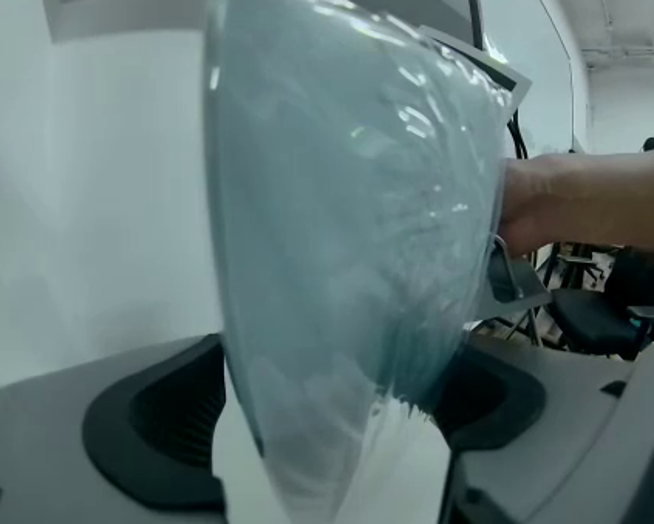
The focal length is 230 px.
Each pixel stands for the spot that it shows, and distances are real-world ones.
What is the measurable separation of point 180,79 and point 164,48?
72mm

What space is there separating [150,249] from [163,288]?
0.298ft

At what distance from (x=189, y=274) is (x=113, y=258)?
0.161 m

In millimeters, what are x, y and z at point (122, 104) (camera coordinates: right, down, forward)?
(-371, -268, 274)

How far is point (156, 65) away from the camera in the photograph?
271 millimetres

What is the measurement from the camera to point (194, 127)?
35.5cm

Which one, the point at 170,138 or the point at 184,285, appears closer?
the point at 170,138

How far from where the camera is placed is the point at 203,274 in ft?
1.562

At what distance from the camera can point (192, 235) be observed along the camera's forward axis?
43.5cm

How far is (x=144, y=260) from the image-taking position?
1.329 ft

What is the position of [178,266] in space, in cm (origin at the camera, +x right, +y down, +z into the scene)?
(-31.1, 1.8, 44.5)

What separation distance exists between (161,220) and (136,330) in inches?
10.57

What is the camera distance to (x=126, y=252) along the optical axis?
1.249 feet

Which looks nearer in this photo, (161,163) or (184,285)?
(161,163)

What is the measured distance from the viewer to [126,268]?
39.1 cm

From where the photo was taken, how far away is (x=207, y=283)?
48.7 centimetres

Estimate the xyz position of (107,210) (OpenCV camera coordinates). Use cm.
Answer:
(-41.7, -8.0, 33.5)

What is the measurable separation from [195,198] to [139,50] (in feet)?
1.025

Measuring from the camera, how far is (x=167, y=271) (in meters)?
0.437

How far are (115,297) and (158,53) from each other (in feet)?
1.638
